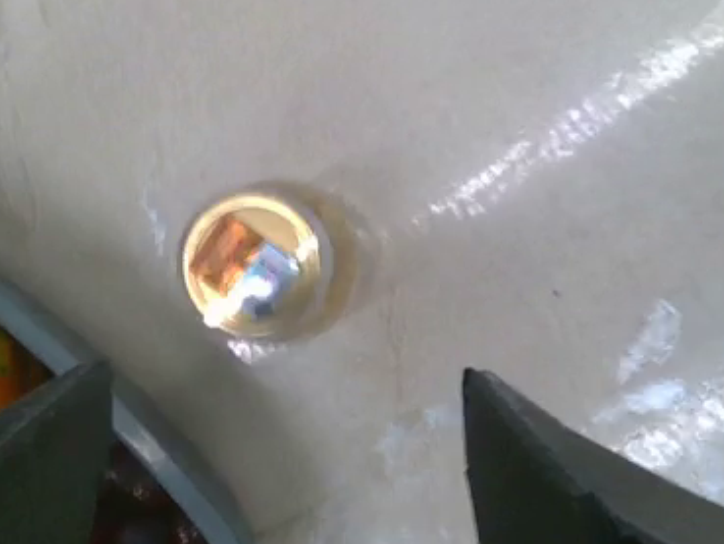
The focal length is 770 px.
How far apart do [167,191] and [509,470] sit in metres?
0.220

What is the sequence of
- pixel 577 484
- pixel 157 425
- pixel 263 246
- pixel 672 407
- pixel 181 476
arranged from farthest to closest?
pixel 672 407
pixel 157 425
pixel 181 476
pixel 263 246
pixel 577 484

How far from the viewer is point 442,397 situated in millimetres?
287

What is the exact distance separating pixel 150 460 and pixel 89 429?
11.3 cm

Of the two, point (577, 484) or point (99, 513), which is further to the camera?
point (99, 513)

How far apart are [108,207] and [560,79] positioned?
0.179 metres

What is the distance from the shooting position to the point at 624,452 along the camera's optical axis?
281 mm

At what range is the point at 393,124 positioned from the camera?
28.5cm

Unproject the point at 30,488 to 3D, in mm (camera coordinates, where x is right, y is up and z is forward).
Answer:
(-44, -29, 100)

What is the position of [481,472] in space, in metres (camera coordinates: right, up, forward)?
(0.019, -0.032, 0.125)

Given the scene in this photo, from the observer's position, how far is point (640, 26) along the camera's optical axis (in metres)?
0.274

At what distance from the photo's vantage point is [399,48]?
28.4cm

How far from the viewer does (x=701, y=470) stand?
0.278 meters

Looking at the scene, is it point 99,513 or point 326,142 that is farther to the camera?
point 326,142

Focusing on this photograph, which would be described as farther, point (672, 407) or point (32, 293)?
point (32, 293)

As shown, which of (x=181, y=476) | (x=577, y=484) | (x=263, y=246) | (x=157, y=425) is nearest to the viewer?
(x=577, y=484)

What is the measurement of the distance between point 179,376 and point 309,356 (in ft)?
0.172

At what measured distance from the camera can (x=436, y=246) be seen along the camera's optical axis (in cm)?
28.5

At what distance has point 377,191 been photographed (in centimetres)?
28.7

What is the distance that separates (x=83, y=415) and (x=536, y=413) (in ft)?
0.236

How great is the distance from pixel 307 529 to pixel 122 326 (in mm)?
107

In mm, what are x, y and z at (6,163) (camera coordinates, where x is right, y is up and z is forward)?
(-145, 44, 303)

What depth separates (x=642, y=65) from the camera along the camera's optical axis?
274 millimetres
